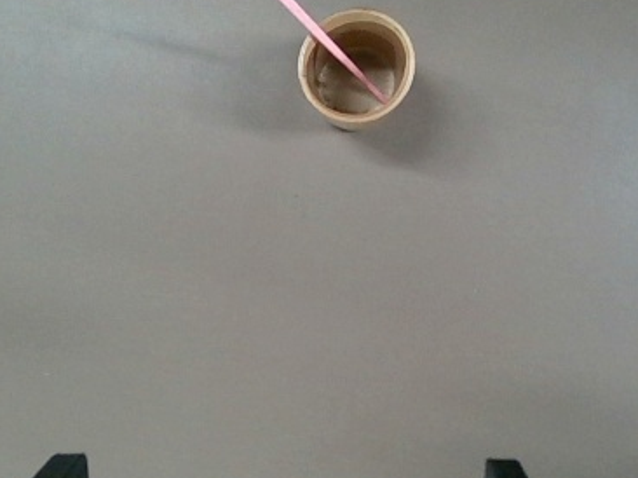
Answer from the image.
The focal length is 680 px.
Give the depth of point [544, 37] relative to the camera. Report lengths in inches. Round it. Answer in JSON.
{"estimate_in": 23}
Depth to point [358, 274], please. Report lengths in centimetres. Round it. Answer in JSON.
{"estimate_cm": 62}
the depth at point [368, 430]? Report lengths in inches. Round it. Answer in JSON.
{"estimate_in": 25}
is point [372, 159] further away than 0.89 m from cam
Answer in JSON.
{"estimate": false}
